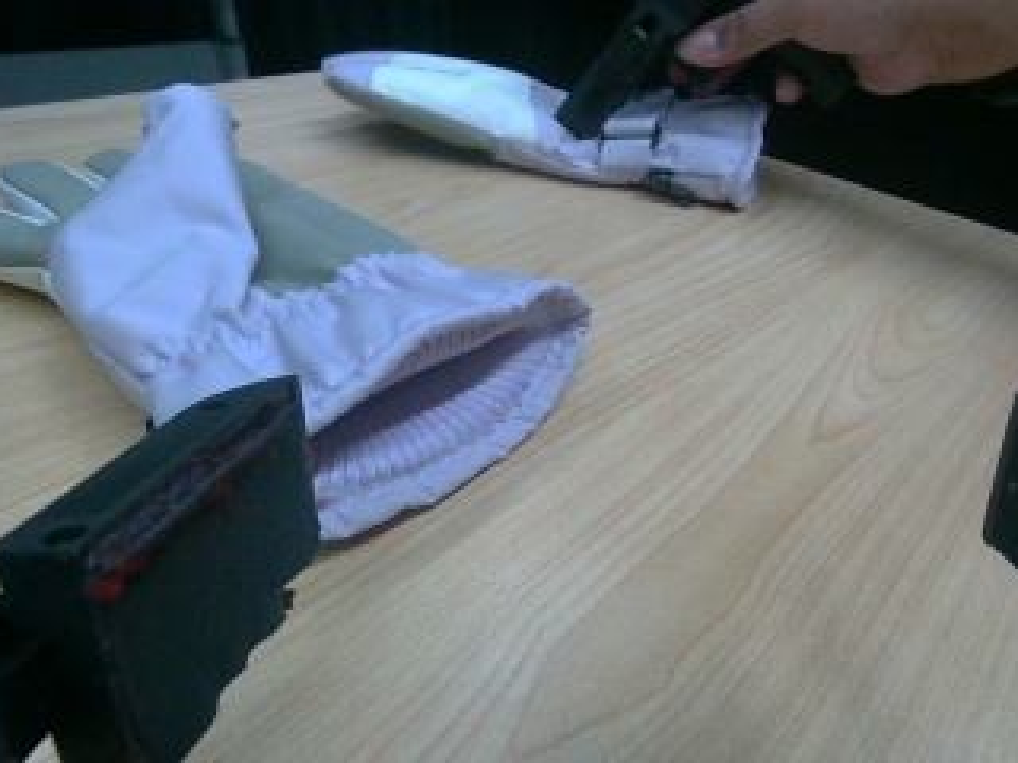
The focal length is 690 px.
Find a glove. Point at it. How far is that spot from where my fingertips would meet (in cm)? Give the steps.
Where the fingertips would meet: pixel (644, 427), depth ~ 11.4 cm
Glove: pixel (475, 103), depth ~ 36.3 cm
Ahead = object depth - fingertip depth = 36.3 - 11.4 = 24.9 cm
Right of the fingertips ~ -6.8 cm
Down from the fingertips ~ -15.5 cm
Total distance = sqrt(ahead**2 + right**2 + down**2) = sqrt(24.9**2 + (-6.8)**2 + (-15.5)**2) = 30.1 cm
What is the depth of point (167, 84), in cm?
144.5
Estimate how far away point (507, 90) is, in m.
0.373
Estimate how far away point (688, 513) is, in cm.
18.0
